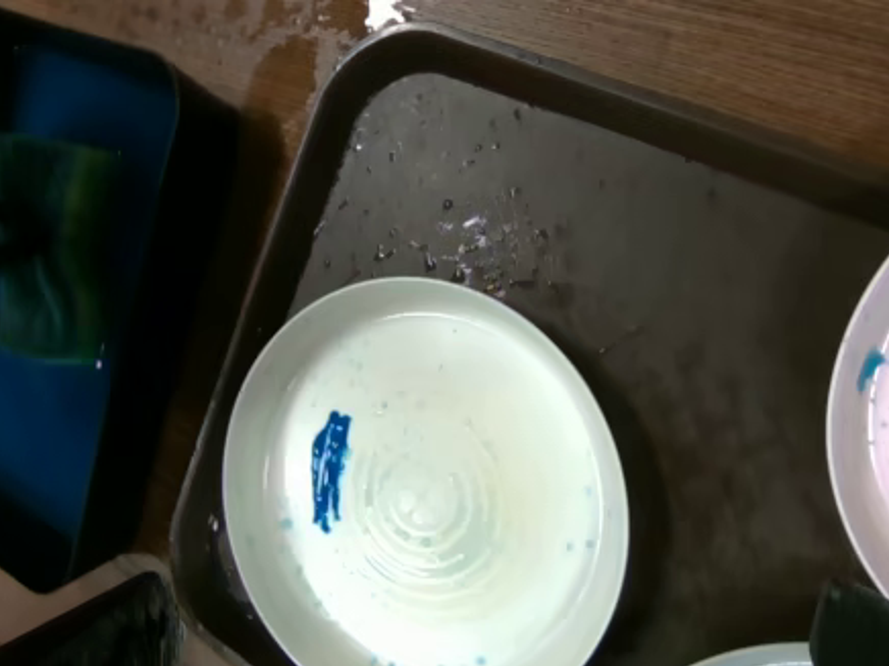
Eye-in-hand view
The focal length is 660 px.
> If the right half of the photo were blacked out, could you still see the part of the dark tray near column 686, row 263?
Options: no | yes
no
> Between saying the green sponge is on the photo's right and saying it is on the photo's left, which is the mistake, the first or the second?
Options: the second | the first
the first
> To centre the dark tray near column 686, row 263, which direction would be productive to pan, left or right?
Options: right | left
right
